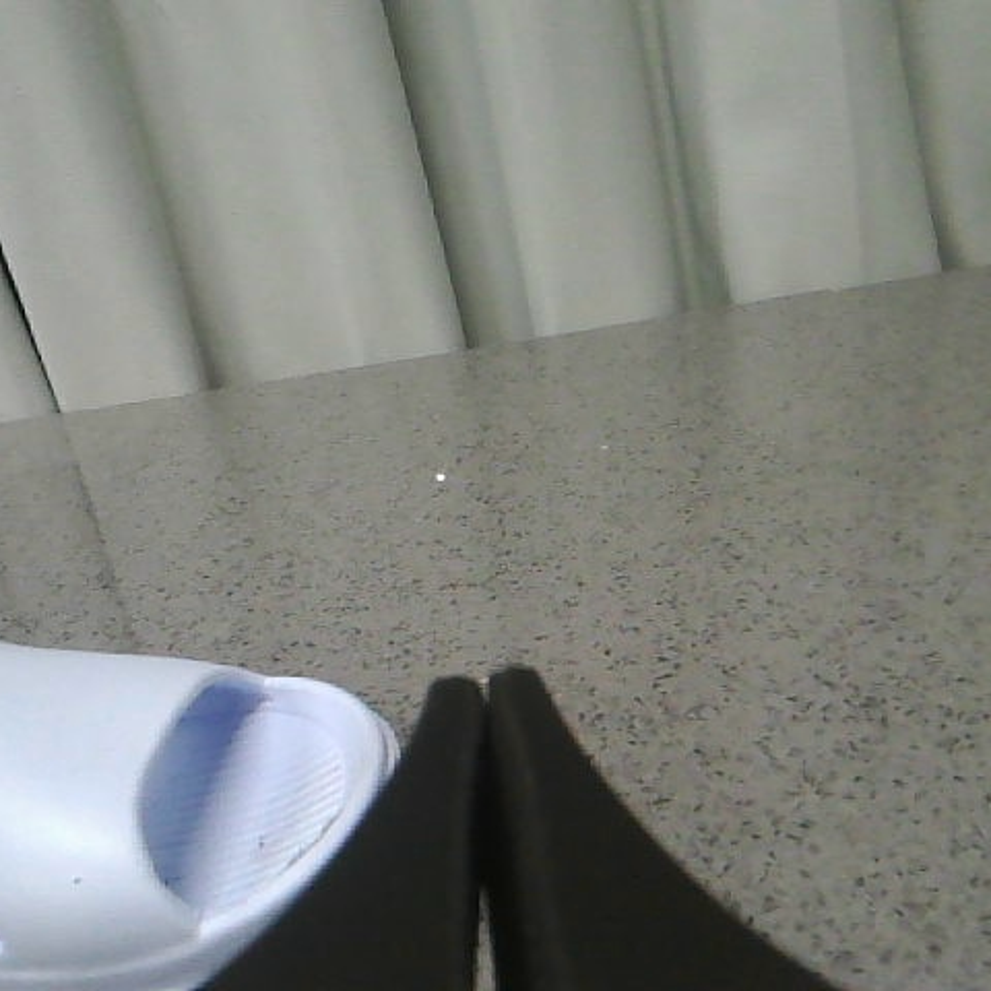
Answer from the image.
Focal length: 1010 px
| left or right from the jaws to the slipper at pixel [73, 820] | left |
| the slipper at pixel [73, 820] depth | 200 millimetres |
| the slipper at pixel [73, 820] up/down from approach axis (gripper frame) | 63 millimetres down |
